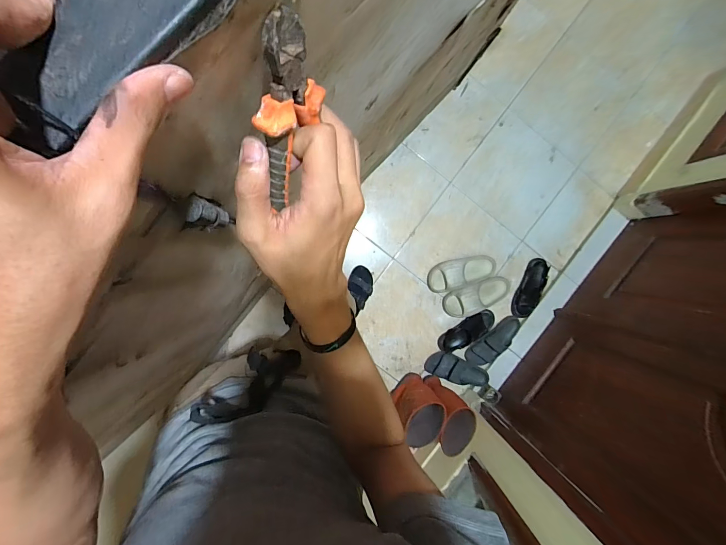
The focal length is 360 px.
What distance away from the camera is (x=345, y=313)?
33.4 centimetres

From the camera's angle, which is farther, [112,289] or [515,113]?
[515,113]

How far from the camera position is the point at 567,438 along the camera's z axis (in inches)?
44.77

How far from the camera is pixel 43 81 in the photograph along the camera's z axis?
0.14 meters

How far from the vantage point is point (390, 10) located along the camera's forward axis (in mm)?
306

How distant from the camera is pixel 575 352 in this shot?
1386 millimetres

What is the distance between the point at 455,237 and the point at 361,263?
0.43 m

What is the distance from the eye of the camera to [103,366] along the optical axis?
0.35 m

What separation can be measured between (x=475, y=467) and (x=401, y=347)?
1.732 feet

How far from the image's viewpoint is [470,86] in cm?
158.3

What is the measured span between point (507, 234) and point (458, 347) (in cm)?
54.7

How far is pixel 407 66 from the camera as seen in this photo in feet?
1.58

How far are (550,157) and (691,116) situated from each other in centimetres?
61.4

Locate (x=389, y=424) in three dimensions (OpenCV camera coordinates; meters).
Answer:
(0.030, 0.168, 0.400)

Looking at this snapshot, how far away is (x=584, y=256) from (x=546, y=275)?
0.20 meters

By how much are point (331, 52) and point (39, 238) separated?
24.0cm

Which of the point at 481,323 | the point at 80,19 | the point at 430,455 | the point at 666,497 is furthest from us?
the point at 481,323

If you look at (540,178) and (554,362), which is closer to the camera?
(554,362)

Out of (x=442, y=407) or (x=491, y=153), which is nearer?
(x=442, y=407)

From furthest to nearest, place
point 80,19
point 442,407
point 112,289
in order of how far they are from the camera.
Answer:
point 442,407, point 112,289, point 80,19

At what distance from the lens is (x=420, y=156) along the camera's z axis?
1.55 meters

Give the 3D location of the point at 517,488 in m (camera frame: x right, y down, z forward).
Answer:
(0.453, 0.633, 1.064)

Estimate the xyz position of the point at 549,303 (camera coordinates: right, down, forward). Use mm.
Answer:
(843, 141, 1640)
